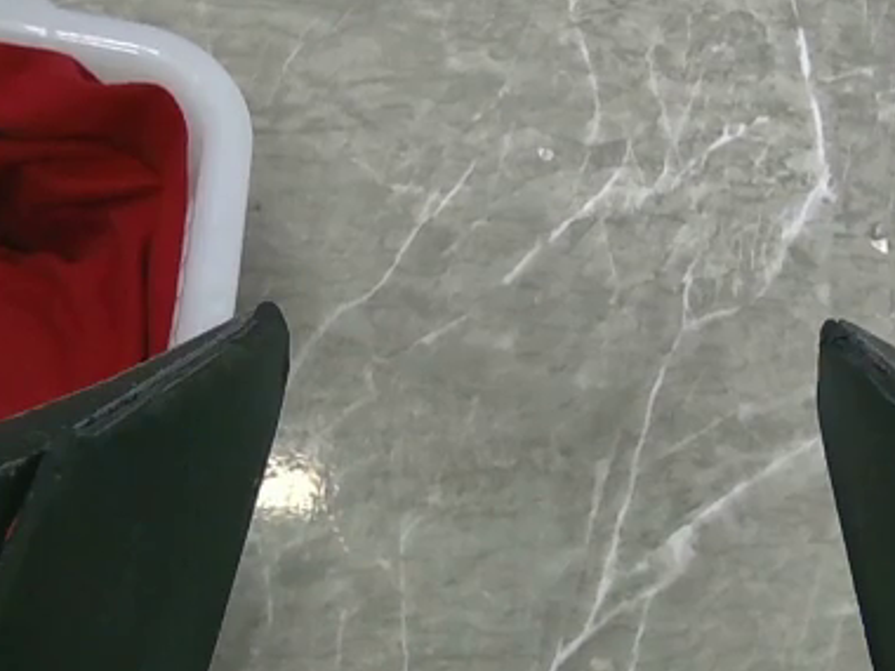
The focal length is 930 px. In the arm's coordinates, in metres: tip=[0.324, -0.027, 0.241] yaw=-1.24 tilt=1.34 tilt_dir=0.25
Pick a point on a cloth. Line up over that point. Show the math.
Cloth: pixel (10, 187)
Going straight down, the gripper lands at: (382, 522)
Offset right in the picture ≈ -0.127 m
Offset up in the picture ≈ 0.077 m
Picture right, in the arm's axes = (cos(yaw), sin(yaw)) = (cos(-1.24), sin(-1.24)) = (0.325, -0.946)
Picture up, in the arm's axes = (-sin(yaw), cos(yaw)) = (0.946, 0.325)
Move = offset right × picture right + offset up × picture up = -0.127 × (0.325, -0.946) + 0.077 × (0.946, 0.325) = (0.032, 0.145) m
Goal = tip + move = (0.324, -0.027) + (0.032, 0.145) = (0.356, 0.118) m
Distance to move = √(0.032² + 0.145²) = 0.148 m
Lined up already (within 0.02 m)? 0.148 ≥ 0.02, so no
